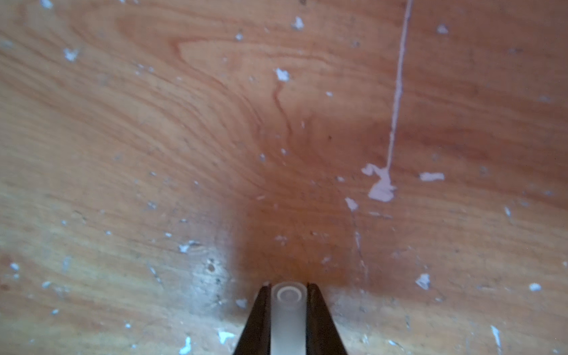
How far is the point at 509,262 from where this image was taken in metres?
0.098

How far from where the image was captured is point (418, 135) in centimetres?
8.9

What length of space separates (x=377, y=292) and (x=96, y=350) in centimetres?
12.7

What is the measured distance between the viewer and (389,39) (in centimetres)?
8.3

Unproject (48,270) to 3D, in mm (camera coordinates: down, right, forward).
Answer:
(37, -99, 100)

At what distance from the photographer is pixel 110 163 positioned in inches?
3.61

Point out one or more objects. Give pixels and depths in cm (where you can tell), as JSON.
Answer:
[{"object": "clear pen cap", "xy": [287, 321]}, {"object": "wooden table", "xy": [149, 113], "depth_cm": 8.8}]

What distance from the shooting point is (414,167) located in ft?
0.299

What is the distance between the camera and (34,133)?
90 millimetres

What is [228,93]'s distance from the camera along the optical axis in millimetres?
87

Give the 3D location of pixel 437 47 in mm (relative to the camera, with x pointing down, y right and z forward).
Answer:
(-47, 59, 83)

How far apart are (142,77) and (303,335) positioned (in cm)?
11.7

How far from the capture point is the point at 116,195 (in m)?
0.094

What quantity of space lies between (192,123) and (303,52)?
0.050m

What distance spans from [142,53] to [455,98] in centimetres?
12.2
